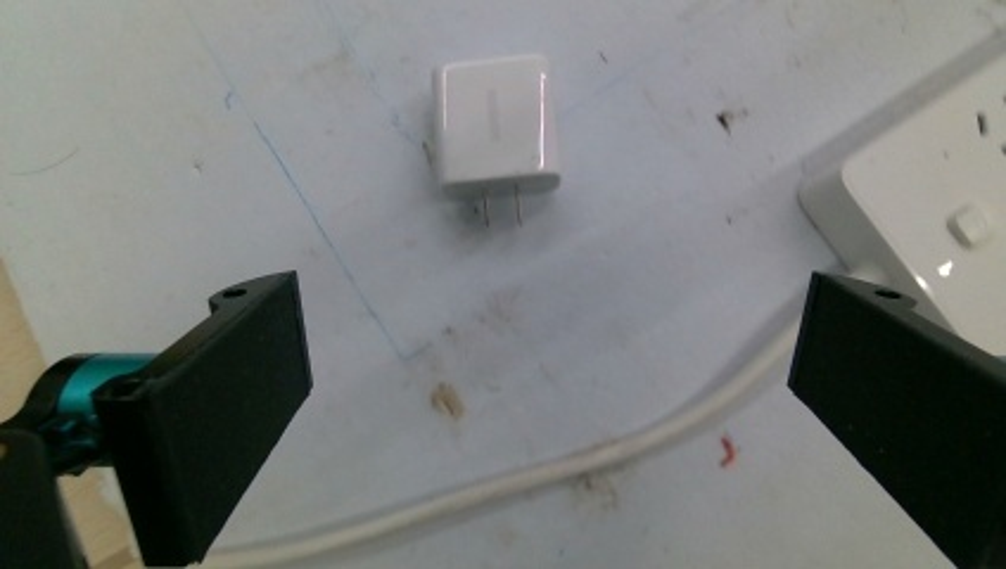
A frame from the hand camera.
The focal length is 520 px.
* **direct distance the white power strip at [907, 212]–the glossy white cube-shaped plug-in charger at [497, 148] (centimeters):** 14.7
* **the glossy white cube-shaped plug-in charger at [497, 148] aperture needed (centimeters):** 4.4
